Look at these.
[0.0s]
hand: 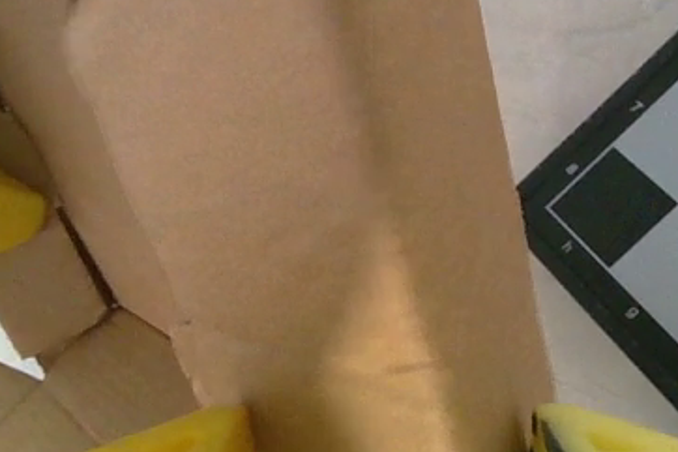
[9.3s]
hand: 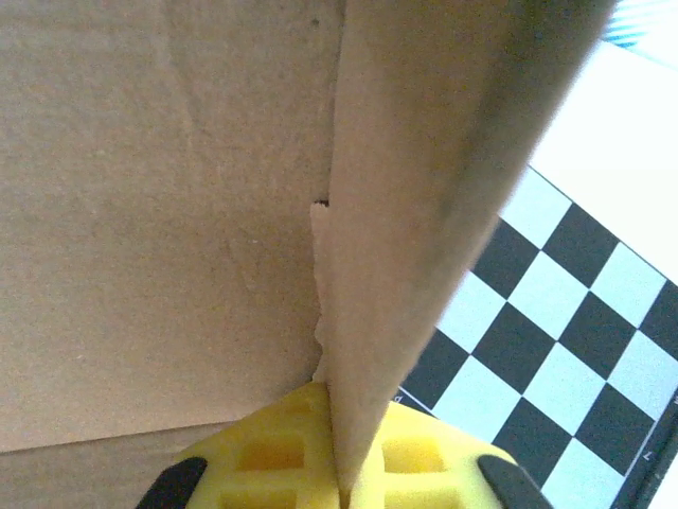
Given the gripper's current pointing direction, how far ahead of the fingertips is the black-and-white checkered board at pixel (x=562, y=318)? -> 14.2 centimetres
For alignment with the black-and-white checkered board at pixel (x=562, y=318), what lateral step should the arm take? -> 13.7 centimetres to the right
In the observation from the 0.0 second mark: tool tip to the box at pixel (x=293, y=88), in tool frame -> 0.9 centimetres to the left / 5.0 centimetres up / 0.7 centimetres back
